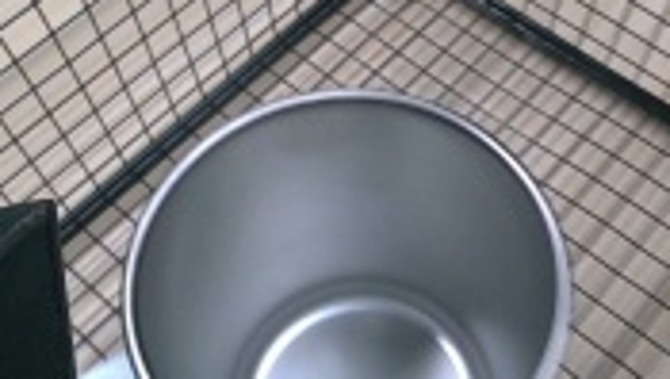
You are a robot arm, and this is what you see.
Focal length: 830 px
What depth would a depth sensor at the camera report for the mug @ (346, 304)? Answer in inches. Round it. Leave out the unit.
10
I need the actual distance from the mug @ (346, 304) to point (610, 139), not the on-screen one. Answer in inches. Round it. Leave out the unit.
5
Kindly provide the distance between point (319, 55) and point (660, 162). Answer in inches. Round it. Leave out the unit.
5
